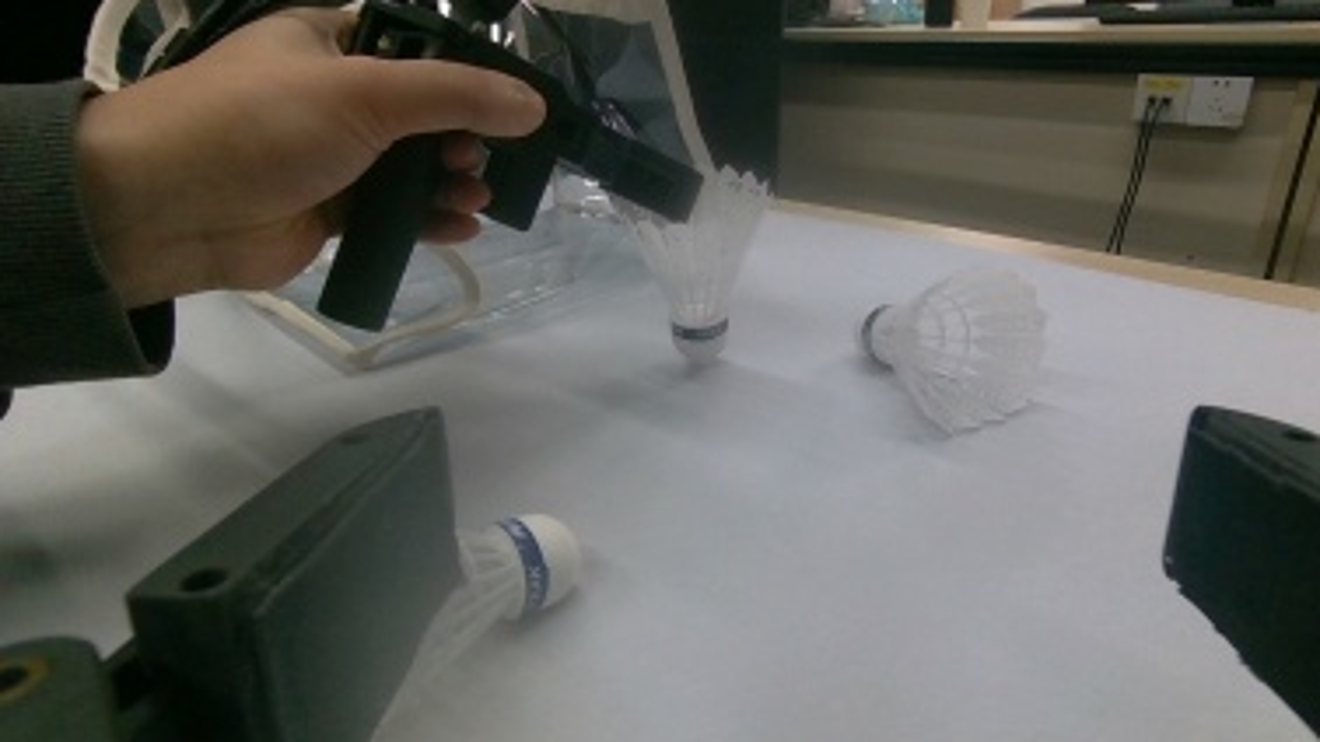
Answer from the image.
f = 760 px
Width across the white shuttlecock seen at 985,358, please. No need to be exact.
=> About 6 cm.
